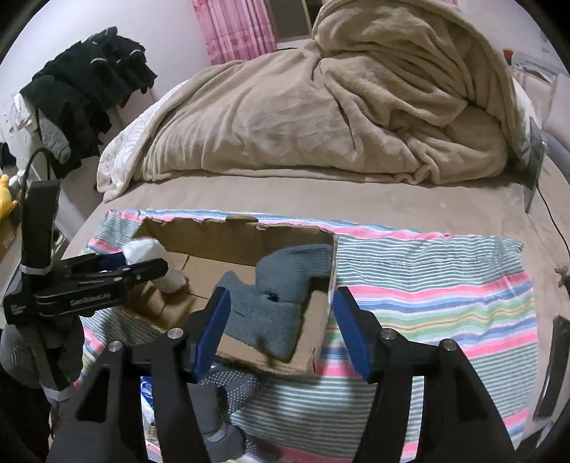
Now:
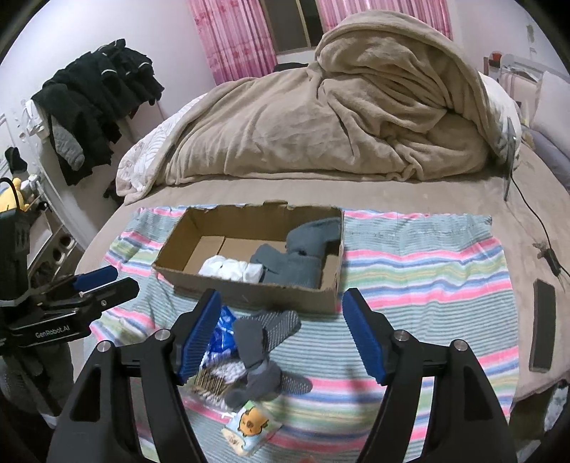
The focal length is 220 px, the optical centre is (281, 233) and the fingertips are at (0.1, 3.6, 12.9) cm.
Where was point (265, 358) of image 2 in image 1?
[222, 424]
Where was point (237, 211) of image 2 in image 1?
[197, 226]
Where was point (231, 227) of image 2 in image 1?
[194, 244]
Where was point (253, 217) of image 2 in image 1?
[218, 235]
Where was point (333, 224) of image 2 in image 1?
[321, 254]
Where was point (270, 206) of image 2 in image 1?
[236, 222]
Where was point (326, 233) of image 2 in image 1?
[310, 265]
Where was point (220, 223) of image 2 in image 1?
[181, 238]
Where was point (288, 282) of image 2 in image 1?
[253, 338]
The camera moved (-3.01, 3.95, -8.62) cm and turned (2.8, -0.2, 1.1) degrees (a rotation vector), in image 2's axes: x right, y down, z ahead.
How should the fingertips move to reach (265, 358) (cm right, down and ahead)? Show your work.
Same point in image 1: (222, 424)
Lens distortion: too large to triangulate
Depth ≈ 19.8 cm
Right of the camera ≈ -1.7 cm
Down from the camera ≈ 12.8 cm
Offset = (right, down, depth) - fingertips = (-1.7, 12.8, 19.8) - (0.1, 3.6, 12.9) = (-1.8, 9.2, 6.9) cm
Between the fingers? no
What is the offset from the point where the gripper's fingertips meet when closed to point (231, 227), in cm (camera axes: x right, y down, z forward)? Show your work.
Same point in image 1: (194, 244)
Lens distortion: too large to triangulate
Depth ≈ 35.2 cm
Right of the camera = (x - centre x) × depth / focal length = (231 - 281) × 35.2 / 220 = -8.0 cm
Down from the camera = (y - centre y) × depth / focal length = (227 - 233) × 35.2 / 220 = -1.0 cm
Offset = (right, down, depth) - fingertips = (-8.0, -1.0, 35.2) - (0.1, 3.6, 12.9) = (-8.1, -4.6, 22.3) cm
Between the fingers? no
